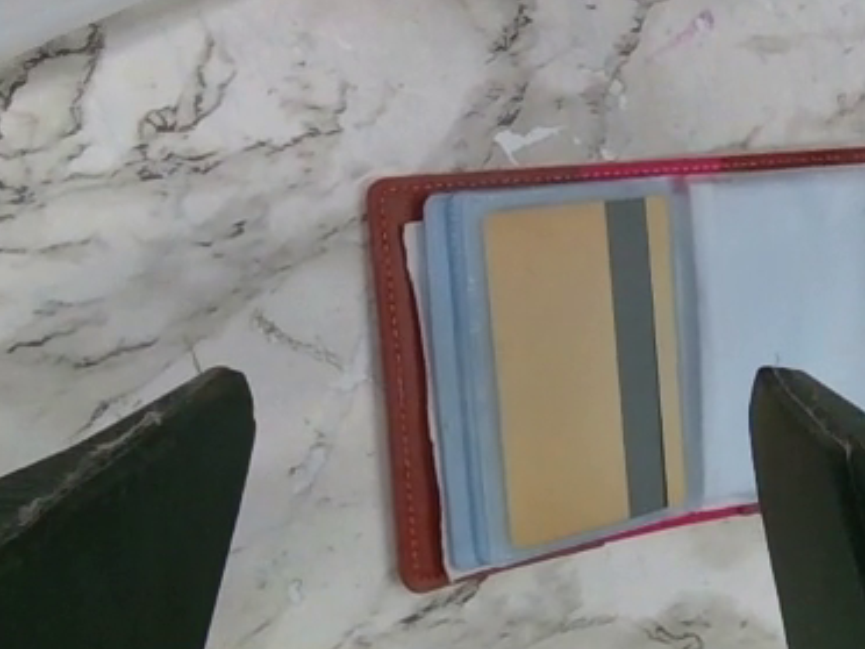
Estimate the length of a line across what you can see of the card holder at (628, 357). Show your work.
Real size: about 10.1 cm
Edge pixels: (688, 158), (719, 515)
Size in pixels = sqrt((719 - 688)^2 + (515 - 158)^2) = 358 px
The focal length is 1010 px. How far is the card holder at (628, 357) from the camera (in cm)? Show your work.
Distance = focal length * real size / size in pixels = 1010 * 10.1 / 358 = 28.5 cm
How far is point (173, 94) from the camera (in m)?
0.23
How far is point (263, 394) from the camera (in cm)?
23.8
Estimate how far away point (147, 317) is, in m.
0.23
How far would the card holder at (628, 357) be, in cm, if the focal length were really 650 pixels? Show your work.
Distance = focal length * real size / size in pixels = 650 * 10.1 / 358 = 18.3 cm
